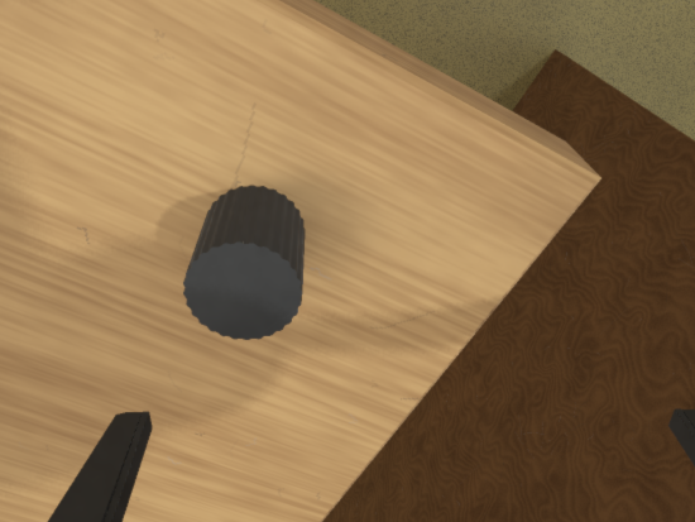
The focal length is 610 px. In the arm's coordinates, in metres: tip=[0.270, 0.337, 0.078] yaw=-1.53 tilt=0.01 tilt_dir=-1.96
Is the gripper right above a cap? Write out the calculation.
Cap: at (248, 264)
Where the gripper would land: (388, 283)
Error right in the picture: about -0.033 m
Error up in the picture: about 0.023 m
Picture right, in the arm's axes = (cos(yaw), sin(yaw)) = (cos(-1.53), sin(-1.53)) = (0.041, -0.999)
Picture up, in the arm's axes = (-sin(yaw), cos(yaw)) = (0.999, 0.041)
Move = error right * picture right + error up * picture up = -0.033 * (0.041, -0.999) + 0.023 * (0.999, 0.041) = (0.022, 0.034) m
New position = tip + move = (0.270, 0.337) + (0.022, 0.034) = (0.292, 0.371) m
Length of the move = sqrt(0.022^2 + 0.034^2) = 0.040 m
Lined up (within 0.02 m)? 0.040 >= 0.02, so no
